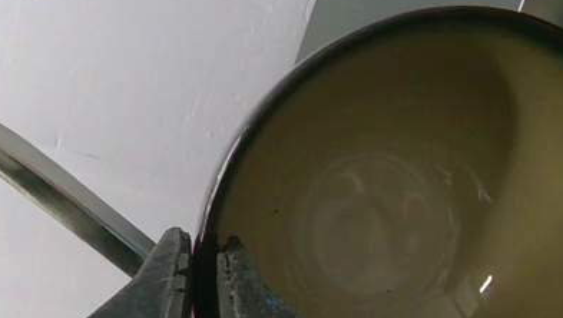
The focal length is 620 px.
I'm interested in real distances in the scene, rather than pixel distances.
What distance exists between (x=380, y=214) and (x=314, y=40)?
35.8cm

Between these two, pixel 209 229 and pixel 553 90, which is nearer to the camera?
pixel 209 229

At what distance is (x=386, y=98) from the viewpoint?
158mm

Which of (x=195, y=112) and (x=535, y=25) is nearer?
(x=535, y=25)

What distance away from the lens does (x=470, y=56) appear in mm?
156

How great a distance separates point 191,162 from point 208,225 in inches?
19.40

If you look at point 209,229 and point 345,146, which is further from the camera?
point 345,146

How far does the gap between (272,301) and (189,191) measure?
1.795ft

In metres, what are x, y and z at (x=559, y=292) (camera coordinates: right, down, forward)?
(0.075, 0.036, 0.176)

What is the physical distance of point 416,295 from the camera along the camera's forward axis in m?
0.178

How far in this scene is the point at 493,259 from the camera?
180 millimetres

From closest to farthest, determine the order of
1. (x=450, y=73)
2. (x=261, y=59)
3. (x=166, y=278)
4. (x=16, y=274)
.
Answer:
(x=166, y=278) < (x=450, y=73) < (x=261, y=59) < (x=16, y=274)

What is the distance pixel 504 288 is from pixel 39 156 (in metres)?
0.145

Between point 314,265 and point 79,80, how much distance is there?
1.490 feet

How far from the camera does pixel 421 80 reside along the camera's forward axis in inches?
6.21

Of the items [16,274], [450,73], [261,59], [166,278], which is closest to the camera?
[166,278]

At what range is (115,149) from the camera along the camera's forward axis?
60.2 cm

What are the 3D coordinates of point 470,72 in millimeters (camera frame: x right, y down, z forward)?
(46, -21, 159)

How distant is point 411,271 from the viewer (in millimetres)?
177

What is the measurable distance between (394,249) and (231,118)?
0.436 m

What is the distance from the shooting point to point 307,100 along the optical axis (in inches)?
5.81

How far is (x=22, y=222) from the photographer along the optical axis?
634 mm

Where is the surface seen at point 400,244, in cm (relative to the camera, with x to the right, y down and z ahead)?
(3.2, 2.4, 17.5)
